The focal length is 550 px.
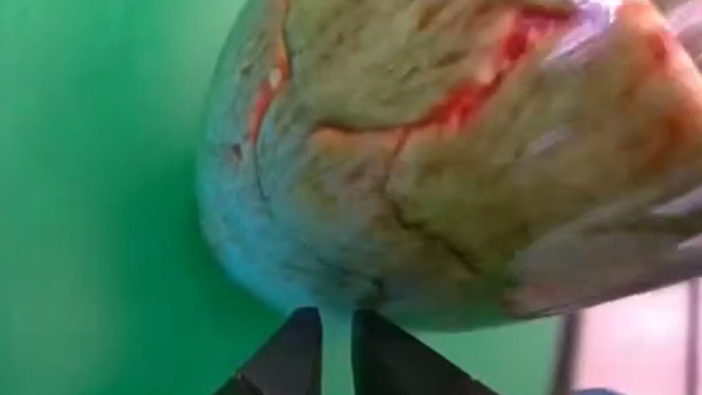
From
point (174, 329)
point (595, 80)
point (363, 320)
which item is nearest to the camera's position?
point (595, 80)

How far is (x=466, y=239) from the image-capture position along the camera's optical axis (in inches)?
3.02

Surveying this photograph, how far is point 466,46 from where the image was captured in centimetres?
6.7

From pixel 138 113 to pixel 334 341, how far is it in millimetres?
86

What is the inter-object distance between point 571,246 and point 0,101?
0.422 ft

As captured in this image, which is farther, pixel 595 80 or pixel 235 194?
pixel 235 194

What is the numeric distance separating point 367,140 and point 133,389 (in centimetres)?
9.0

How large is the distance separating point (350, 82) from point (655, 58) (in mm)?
35

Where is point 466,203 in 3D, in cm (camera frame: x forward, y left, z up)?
(7.3, -1.4, -0.1)

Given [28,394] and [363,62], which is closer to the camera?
[363,62]

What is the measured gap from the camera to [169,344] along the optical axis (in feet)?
0.436

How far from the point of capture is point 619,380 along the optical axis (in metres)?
0.236

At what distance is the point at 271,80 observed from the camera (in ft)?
0.284

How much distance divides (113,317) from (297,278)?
54 millimetres

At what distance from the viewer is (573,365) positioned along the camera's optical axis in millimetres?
222

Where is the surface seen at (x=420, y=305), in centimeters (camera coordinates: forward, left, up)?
(9.5, -1.1, -1.9)

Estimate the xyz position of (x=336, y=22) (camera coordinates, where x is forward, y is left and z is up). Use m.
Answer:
(0.076, 0.002, 0.023)

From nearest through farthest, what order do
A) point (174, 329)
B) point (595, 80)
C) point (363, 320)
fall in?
point (595, 80) < point (363, 320) < point (174, 329)

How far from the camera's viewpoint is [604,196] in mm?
67

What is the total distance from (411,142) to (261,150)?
0.029 metres

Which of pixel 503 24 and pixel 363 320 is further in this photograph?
pixel 363 320

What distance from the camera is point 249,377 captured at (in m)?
0.072

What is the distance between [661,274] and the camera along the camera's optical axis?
75 mm
